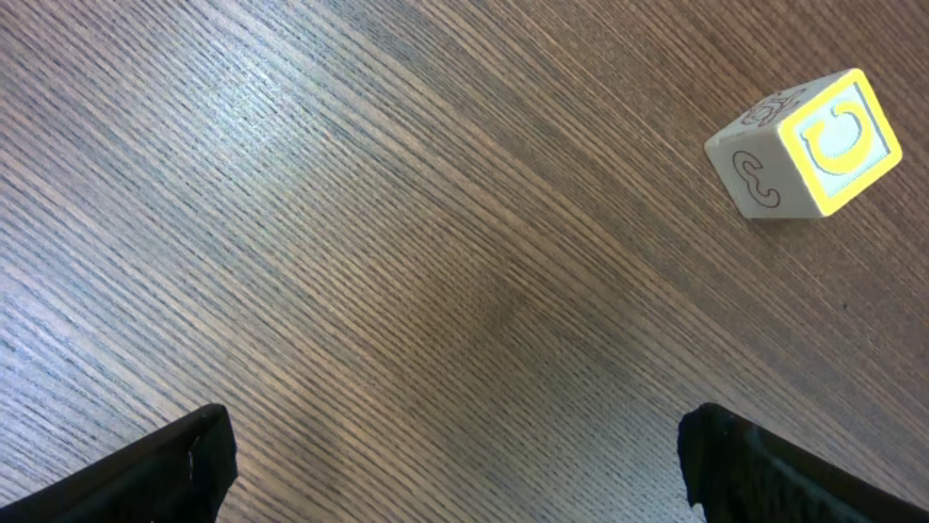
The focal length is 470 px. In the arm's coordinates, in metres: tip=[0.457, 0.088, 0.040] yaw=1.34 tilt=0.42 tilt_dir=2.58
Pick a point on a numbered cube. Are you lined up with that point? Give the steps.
Numbered cube: pixel (807, 147)
Spot straight below the gripper: (438, 359)
Offset right in the image ≈ 0.098 m
Offset up in the image ≈ 0.064 m
Image right, in the arm's axes = (cos(yaw), sin(yaw)) = (cos(1.34), sin(1.34)) = (0.229, 0.973)
Image up, in the arm's axes = (-sin(yaw), cos(yaw)) = (-0.973, 0.229)
Move = offset right × image right + offset up × image up = 0.098 × (0.229, 0.973) + 0.064 × (-0.973, 0.229) = (-0.040, 0.110) m
Target = tip + move = (0.457, 0.088) + (-0.040, 0.110) = (0.417, 0.198) m
Length of the move = √((-0.040)² + 0.110²) = 0.117 m
Lined up (within 0.02 m)? 0.117 ≥ 0.02, so no
